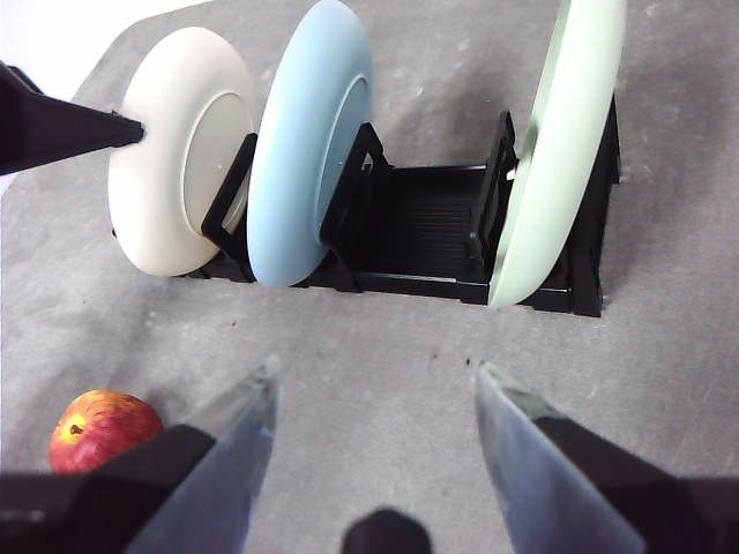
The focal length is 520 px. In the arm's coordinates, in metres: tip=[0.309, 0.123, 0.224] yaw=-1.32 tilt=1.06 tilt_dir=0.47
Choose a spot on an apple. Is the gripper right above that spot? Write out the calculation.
Apple: pixel (101, 428)
Going straight down, the gripper lands at: (514, 535)
Error right in the image ≈ -0.275 m
Error up in the image ≈ 0.079 m
Image right, in the arm's axes = (cos(yaw), sin(yaw)) = (cos(-1.32), sin(-1.32)) = (0.248, -0.969)
Image up, in the arm's axes = (-sin(yaw), cos(yaw)) = (0.969, 0.248)
Move = error right * image right + error up * image up = -0.275 * (0.248, -0.969) + 0.079 * (0.969, 0.248) = (0.008, 0.286) m
Goal = tip + move = (0.309, 0.123) + (0.008, 0.286) = (0.317, 0.409) m
Length of the move = sqrt(0.008^2 + 0.286^2) = 0.286 m
Lined up (within 0.02 m)? 0.286 >= 0.02, so no
